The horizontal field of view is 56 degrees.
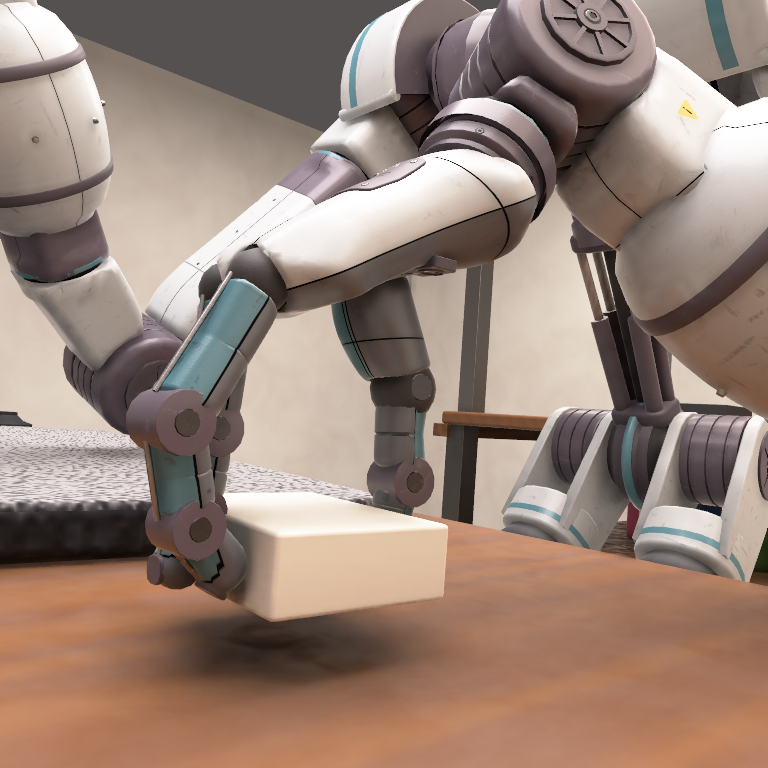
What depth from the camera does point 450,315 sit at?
484.9cm

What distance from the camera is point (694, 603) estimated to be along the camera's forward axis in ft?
1.37

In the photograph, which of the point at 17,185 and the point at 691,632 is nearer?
the point at 691,632

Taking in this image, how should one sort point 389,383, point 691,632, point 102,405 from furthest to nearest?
point 102,405 → point 691,632 → point 389,383

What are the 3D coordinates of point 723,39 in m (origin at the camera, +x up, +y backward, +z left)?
(0.264, -0.553, -0.260)

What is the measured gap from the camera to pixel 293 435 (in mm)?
4489

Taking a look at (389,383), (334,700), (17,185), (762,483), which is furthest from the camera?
(762,483)

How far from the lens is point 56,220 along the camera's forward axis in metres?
0.61

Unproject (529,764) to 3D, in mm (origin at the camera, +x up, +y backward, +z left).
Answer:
(-108, -206, -41)

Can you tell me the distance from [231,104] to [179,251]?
937 millimetres

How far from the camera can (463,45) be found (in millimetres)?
770

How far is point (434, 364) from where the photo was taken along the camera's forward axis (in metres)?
4.92

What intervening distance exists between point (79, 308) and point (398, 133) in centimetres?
42.0

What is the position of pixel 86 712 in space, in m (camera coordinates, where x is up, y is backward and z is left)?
(-0.100, -0.220, 0.090)

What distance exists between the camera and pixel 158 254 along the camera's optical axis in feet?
12.73

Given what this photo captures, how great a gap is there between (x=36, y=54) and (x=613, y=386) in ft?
2.25

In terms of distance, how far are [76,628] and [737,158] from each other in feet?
1.15

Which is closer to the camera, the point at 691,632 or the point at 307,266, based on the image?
the point at 307,266

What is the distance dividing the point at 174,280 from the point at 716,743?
2.304 ft

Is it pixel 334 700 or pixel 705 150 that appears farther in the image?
pixel 705 150

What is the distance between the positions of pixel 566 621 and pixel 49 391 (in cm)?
359.4

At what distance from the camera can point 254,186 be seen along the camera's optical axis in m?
4.27

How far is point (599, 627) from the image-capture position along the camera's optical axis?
1.158ft
